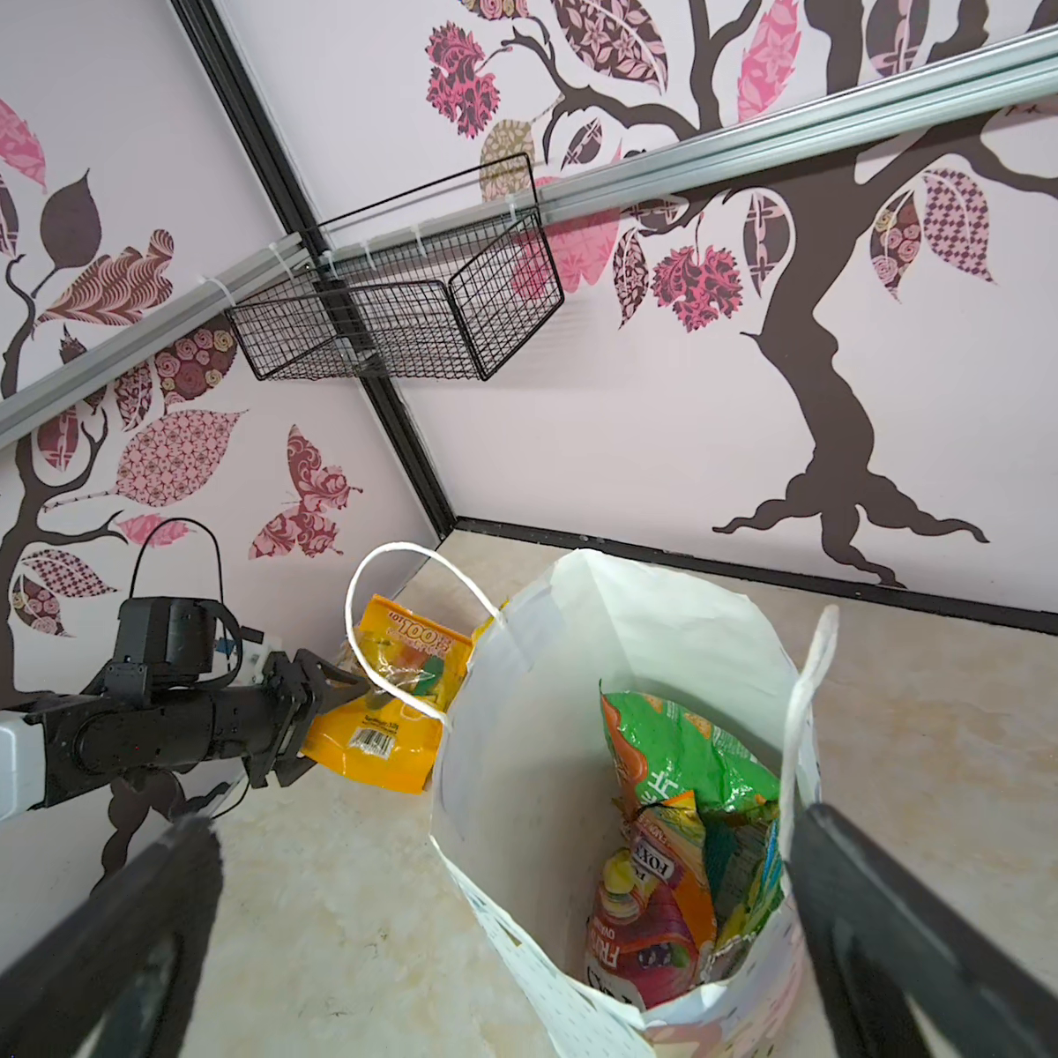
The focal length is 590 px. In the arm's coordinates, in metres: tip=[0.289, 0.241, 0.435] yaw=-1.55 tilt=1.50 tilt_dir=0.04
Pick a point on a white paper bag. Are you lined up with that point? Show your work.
White paper bag: at (532, 733)
Where the gripper would land if lowered vertically: below the picture
Gap right in the picture ≈ -0.055 m
Gap up in the picture ≈ 0.206 m
Picture right, in the arm's axes = (cos(yaw), sin(yaw)) = (cos(-1.55), sin(-1.55)) = (0.021, -1.000)
Picture up, in the arm's axes = (-sin(yaw), cos(yaw)) = (1.000, 0.021)
Move = gap right × picture right + gap up × picture up = -0.055 × (0.021, -1.000) + 0.206 × (1.000, 0.021) = (0.205, 0.059) m
Goal = tip + move = (0.289, 0.241) + (0.205, 0.059) = (0.494, 0.300) m
Length of the move = √(0.205² + 0.059²) = 0.213 m
Lined up (within 0.02 m)? 0.213 ≥ 0.02, so no
